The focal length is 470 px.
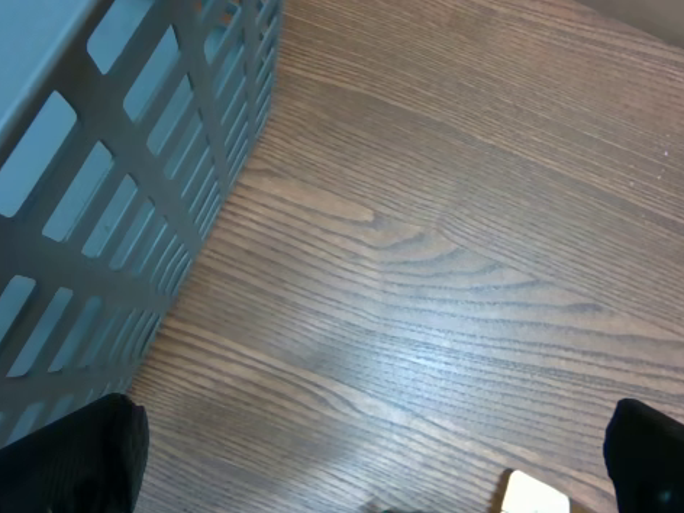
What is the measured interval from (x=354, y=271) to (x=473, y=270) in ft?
0.29

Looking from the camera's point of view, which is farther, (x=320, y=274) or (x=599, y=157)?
(x=599, y=157)

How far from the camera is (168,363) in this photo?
1.020ft

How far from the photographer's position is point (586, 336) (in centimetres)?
34.0

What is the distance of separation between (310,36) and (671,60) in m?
0.32

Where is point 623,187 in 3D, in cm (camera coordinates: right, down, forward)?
(22.9, -5.6, 36.9)

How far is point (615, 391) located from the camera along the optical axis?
1.093ft

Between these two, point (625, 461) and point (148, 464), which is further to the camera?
point (148, 464)

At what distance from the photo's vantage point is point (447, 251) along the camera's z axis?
34.4cm

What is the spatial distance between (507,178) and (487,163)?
2.0cm

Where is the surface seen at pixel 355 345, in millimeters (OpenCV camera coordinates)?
(10, 61, 324)

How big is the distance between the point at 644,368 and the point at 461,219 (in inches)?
6.94

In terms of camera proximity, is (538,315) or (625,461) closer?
(625,461)

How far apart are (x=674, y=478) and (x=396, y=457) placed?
25.9cm

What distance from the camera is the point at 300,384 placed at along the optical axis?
315 millimetres

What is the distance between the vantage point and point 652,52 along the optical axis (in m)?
0.40

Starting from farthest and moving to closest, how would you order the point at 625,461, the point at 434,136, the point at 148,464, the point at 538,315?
the point at 434,136 > the point at 538,315 > the point at 148,464 > the point at 625,461

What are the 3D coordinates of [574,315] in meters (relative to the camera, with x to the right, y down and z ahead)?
(0.174, 0.044, 0.342)

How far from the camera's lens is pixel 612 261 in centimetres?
35.4

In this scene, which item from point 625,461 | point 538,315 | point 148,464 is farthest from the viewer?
point 538,315

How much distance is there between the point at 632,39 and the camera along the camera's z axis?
0.40 meters

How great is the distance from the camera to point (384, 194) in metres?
0.35

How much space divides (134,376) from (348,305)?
5.54 inches
